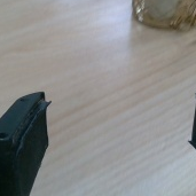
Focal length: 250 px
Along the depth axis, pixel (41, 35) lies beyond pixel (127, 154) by 9.2 cm.
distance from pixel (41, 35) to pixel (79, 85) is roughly 8.9 cm
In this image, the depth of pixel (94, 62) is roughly 24.6 cm.
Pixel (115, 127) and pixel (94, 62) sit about 7.7 cm from each other.
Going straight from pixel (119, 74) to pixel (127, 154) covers 8.2 cm.
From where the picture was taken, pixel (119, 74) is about 23.5 cm away.
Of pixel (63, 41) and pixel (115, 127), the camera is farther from pixel (63, 41).
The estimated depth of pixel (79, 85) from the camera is 22.8 cm.
